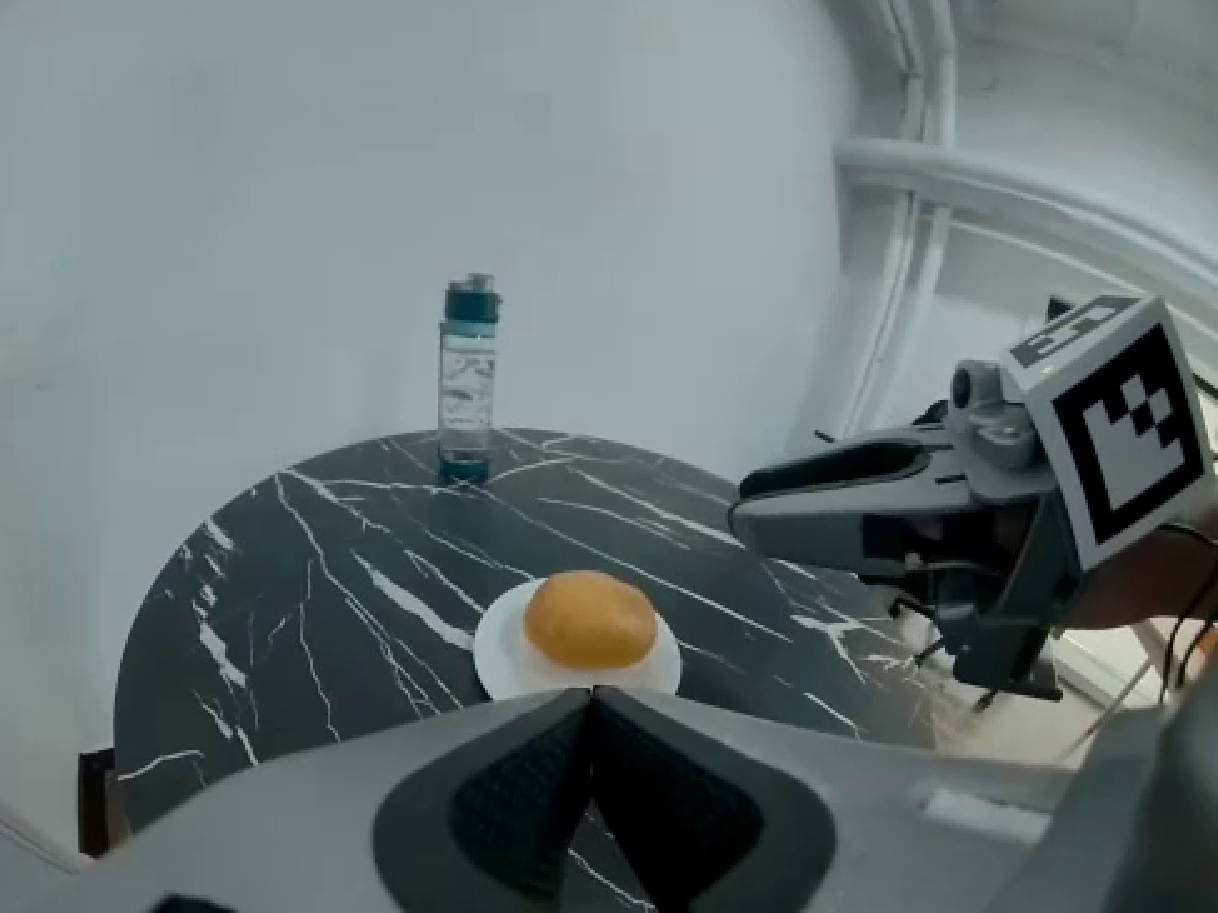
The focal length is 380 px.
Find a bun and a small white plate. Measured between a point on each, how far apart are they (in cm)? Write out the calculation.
Bun: pixel (586, 619), depth ~ 23.6 cm
Small white plate: pixel (508, 664), depth ~ 24.5 cm
Difference in the image plane ~ 6.5 cm
Depth difference = 24.5 - 23.6 = 0.9 cm
Straight-line distance = sqrt(difference in the image plane**2 + depth difference**2) = sqrt(6.5**2 + 0.9**2) = 6.6 cm
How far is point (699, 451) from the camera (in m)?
1.502
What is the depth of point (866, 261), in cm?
165.6
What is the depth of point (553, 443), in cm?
69.8
